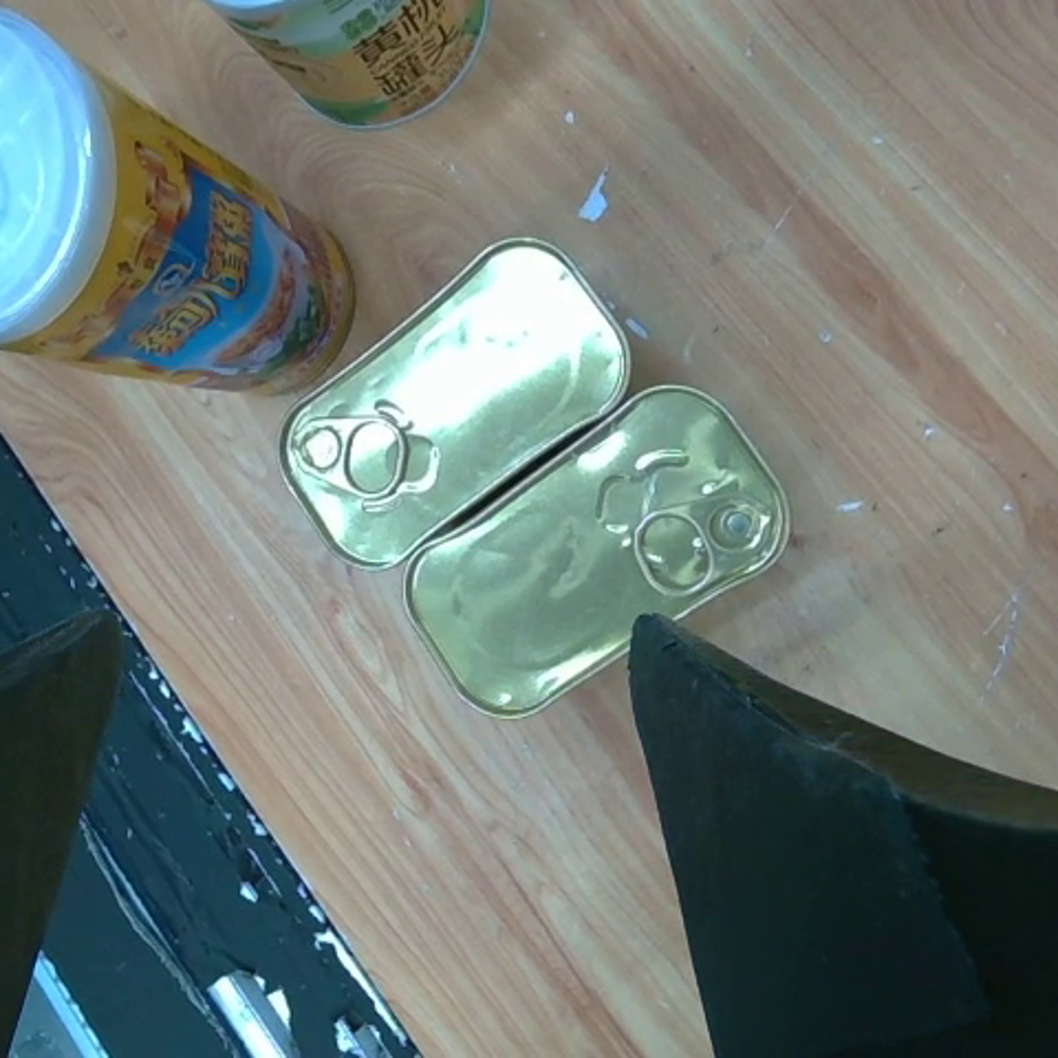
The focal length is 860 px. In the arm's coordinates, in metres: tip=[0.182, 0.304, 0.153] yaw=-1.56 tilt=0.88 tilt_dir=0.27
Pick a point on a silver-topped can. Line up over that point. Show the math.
Silver-topped can: at (373, 65)
Where the gripper would land: (481, 586)
Gap right in the image ≈ -0.034 m
Gap up in the image ≈ 0.151 m
Image right, in the arm's axes = (cos(yaw), sin(yaw)) = (cos(-1.56), sin(-1.56)) = (0.011, -1.000)
Image up, in the arm's axes = (-sin(yaw), cos(yaw)) = (1.000, 0.011)
Move = gap right × image right + gap up × image up = -0.034 × (0.011, -1.000) + 0.151 × (1.000, 0.011) = (0.151, 0.036) m
Target = tip + move = (0.182, 0.304) + (0.151, 0.036) = (0.333, 0.340) m
Distance to move = √(0.151² + 0.036²) = 0.155 m
Already lined up (within 0.02 m)? 0.155 ≥ 0.02, so no
